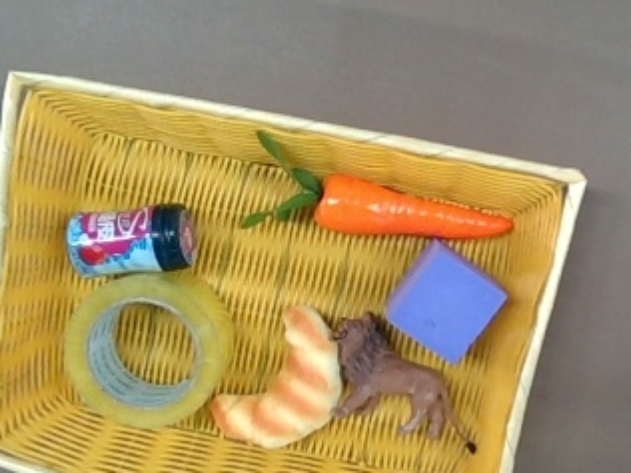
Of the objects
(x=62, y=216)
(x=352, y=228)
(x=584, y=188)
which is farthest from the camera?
(x=62, y=216)

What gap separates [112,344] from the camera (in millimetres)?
615

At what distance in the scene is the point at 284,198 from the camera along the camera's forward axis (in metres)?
0.593

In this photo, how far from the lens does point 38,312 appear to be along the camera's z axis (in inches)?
23.87

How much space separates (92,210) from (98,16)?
142mm

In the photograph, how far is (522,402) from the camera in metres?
0.521

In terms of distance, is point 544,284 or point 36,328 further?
point 36,328

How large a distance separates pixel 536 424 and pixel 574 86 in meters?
0.261

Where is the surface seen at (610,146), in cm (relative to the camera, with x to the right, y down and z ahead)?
(22.0, -6.8, 55.9)

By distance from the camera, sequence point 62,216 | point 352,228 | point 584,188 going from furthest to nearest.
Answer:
point 62,216 > point 352,228 > point 584,188

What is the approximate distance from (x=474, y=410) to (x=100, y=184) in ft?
1.080

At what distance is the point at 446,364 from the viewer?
58.0 cm

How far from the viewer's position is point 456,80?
570 mm

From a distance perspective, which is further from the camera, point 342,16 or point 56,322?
point 56,322

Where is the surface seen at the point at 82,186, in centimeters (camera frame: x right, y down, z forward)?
(-17.1, -3.6, 60.9)

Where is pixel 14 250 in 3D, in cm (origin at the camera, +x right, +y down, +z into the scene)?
(-20.8, 1.1, 57.3)

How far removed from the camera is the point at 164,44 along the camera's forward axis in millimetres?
598

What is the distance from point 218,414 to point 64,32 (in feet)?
1.001

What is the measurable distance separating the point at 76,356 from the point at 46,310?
0.060 metres

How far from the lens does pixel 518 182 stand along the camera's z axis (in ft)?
1.711

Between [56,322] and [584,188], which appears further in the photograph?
[56,322]

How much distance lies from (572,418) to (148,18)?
44.1cm

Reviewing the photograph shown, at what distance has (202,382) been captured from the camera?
0.565 m
